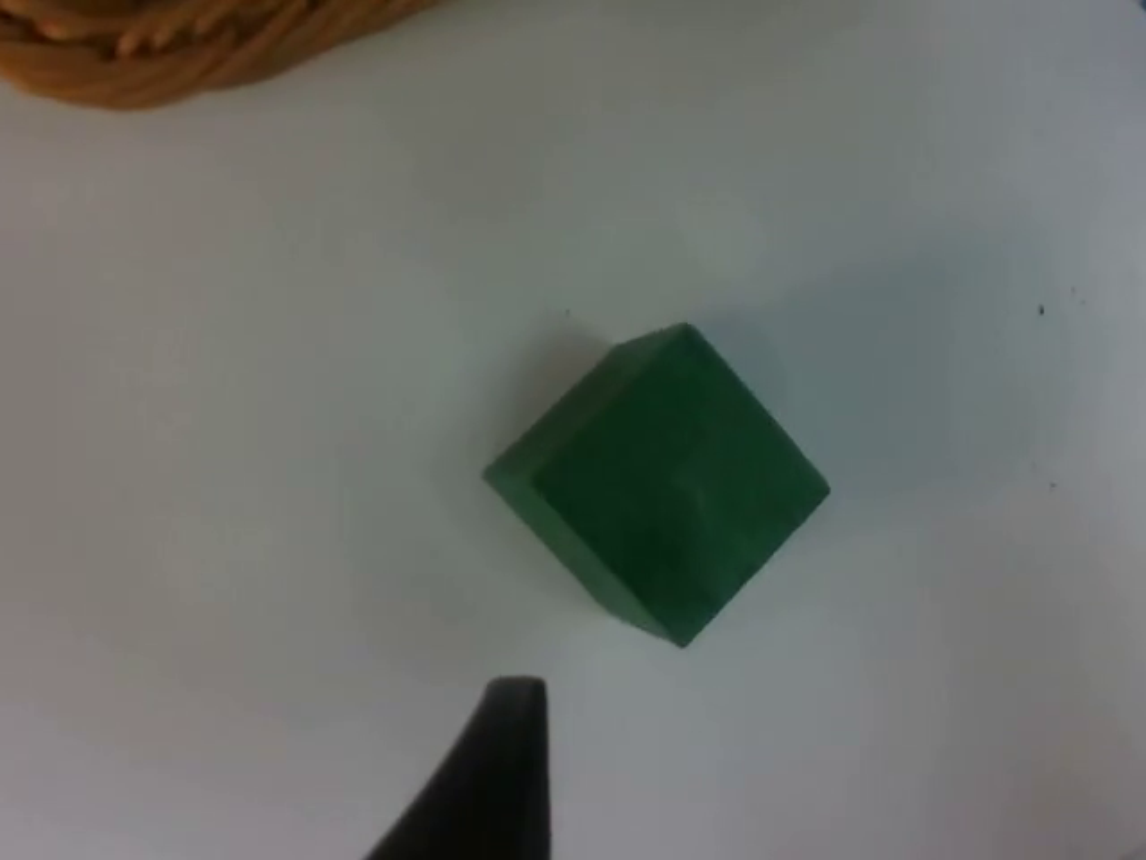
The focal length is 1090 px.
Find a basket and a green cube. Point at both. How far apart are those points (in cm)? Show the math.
Basket: pixel (126, 54), depth: about 18.2 cm
Green cube: pixel (658, 479), depth: about 22.3 cm
Gap in the image plane: about 11.5 cm
Depth gap = 22.3 - 18.2 = 4.1 cm
Straight-line distance = sqrt(gap in the image plane^2 + depth gap^2) = sqrt(11.5^2 + 4.1^2) = 12.2 cm
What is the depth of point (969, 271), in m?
0.30
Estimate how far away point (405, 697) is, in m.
0.26
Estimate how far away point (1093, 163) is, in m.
0.32
